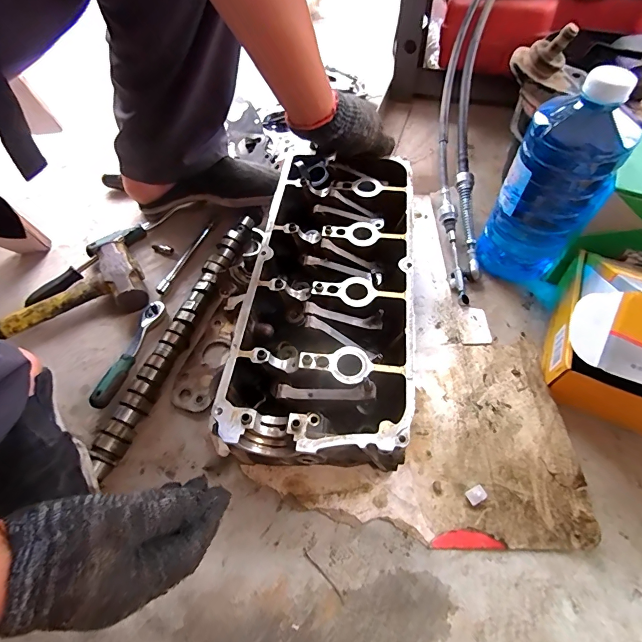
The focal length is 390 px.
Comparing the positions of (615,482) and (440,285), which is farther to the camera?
(440,285)

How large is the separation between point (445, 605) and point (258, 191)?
55.3cm

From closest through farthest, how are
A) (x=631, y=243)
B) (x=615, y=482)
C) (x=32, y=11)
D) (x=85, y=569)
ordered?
(x=85, y=569) < (x=32, y=11) < (x=615, y=482) < (x=631, y=243)

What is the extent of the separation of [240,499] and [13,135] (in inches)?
16.31

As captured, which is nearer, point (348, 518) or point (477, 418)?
point (348, 518)

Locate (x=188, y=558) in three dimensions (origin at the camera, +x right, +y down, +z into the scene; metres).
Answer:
(-0.090, 0.161, 0.261)

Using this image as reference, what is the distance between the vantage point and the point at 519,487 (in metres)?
0.397

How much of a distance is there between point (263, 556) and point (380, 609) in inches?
4.62

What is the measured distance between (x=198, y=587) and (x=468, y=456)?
298 mm

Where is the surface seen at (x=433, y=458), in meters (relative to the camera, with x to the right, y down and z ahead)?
(0.122, 0.149, 0.417)

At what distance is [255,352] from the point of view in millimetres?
355

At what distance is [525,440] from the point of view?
16.61 inches

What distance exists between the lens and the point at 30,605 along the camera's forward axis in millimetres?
209

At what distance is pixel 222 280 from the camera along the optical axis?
52.7cm

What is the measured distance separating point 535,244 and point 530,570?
0.360 metres

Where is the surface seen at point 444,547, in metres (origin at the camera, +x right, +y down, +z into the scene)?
(0.118, 0.218, 0.371)

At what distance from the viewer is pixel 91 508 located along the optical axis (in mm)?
238

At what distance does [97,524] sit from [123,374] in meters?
0.270

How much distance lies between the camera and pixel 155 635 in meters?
0.340

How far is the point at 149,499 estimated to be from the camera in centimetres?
25.7

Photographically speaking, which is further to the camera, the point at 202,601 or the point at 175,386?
the point at 175,386

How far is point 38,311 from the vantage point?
514mm

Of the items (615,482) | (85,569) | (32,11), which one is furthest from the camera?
(615,482)
